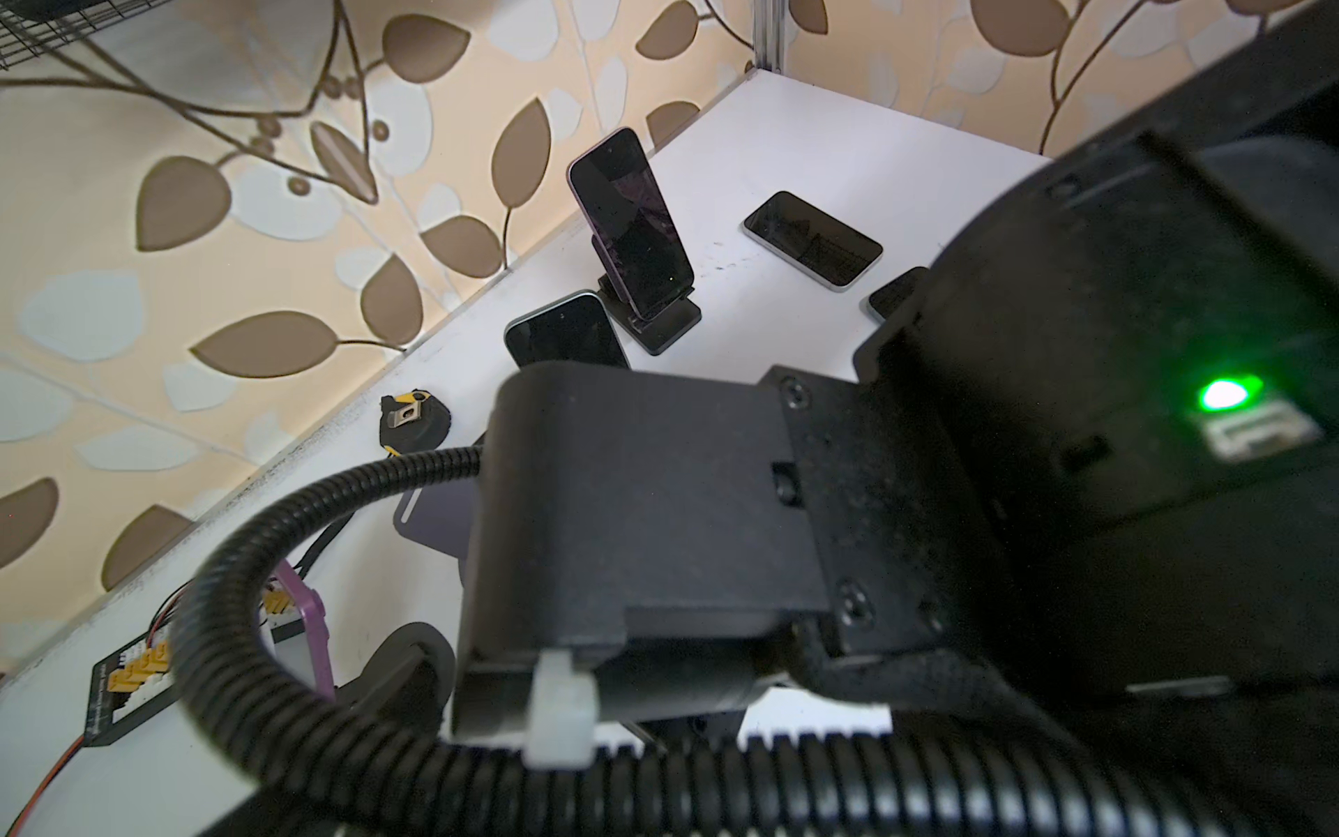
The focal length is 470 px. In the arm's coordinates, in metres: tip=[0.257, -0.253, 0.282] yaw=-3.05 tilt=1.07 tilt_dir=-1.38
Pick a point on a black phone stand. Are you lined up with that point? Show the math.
Black phone stand: pixel (662, 329)
Where the gripper would land if lowered straight down: (733, 733)
Gap right in the picture ≈ -0.045 m
Gap up in the picture ≈ 0.332 m
Picture right, in the arm's axes = (cos(yaw), sin(yaw)) = (cos(-3.05), sin(-3.05)) = (-0.996, -0.091)
Picture up, in the arm's axes = (-sin(yaw), cos(yaw)) = (0.091, -0.996)
Move = gap right × picture right + gap up × picture up = -0.045 × (-0.996, -0.091) + 0.332 × (0.091, -0.996) = (0.075, -0.327) m
Goal = tip + move = (0.257, -0.253) + (0.075, -0.327) = (0.332, -0.580) m
Length of the move = √(0.075² + (-0.327)²) = 0.335 m
Lined up (within 0.02 m)? 0.335 ≥ 0.02, so no
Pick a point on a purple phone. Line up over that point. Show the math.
Purple phone: pixel (611, 178)
Where the gripper would land if lowered straight down: (733, 733)
Gap right in the picture ≈ -0.065 m
Gap up in the picture ≈ 0.368 m
Picture right, in the arm's axes = (cos(yaw), sin(yaw)) = (cos(-3.05), sin(-3.05)) = (-0.996, -0.091)
Picture up, in the arm's axes = (-sin(yaw), cos(yaw)) = (0.091, -0.996)
Move = gap right × picture right + gap up × picture up = -0.065 × (-0.996, -0.091) + 0.368 × (0.091, -0.996) = (0.098, -0.361) m
Goal = tip + move = (0.257, -0.253) + (0.098, -0.361) = (0.355, -0.614) m
Length of the move = √(0.098² + (-0.361)²) = 0.374 m
Lined up before the move (within 0.02 m)? 0.374 ≥ 0.02, so no
